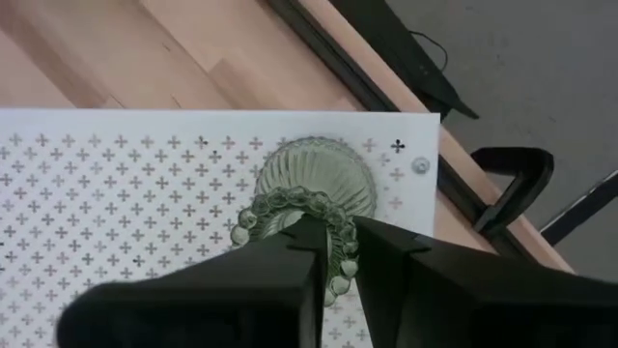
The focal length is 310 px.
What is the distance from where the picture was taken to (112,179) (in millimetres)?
171

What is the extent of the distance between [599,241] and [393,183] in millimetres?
1411

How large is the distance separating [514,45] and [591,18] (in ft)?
0.887

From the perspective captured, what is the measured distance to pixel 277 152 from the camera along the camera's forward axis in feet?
0.519

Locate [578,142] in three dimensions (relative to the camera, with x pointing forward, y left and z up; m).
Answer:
(1.106, -0.956, 0.119)

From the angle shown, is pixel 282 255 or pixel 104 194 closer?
pixel 282 255

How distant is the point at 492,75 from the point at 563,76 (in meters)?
0.246

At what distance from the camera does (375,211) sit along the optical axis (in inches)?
6.36

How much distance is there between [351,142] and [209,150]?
75 millimetres

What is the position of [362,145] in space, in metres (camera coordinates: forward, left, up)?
(0.163, -0.027, 0.016)

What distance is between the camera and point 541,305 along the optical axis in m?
0.041

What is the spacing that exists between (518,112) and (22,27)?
1.299 m

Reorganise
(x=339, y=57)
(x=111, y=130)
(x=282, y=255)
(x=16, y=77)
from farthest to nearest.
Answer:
(x=16, y=77)
(x=339, y=57)
(x=111, y=130)
(x=282, y=255)

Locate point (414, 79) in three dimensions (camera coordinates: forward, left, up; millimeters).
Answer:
(623, -208, 191)

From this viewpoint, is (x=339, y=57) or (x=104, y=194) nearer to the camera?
(x=104, y=194)

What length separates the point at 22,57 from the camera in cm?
32.2

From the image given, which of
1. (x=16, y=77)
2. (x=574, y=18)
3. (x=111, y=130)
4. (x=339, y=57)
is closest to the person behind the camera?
(x=111, y=130)

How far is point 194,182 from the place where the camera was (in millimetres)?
169

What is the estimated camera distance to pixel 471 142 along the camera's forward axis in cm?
111.9

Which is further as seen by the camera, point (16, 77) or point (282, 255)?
point (16, 77)

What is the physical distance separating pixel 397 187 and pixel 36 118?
0.197 m

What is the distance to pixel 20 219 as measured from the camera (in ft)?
0.574

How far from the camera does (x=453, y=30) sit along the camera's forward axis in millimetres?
1084
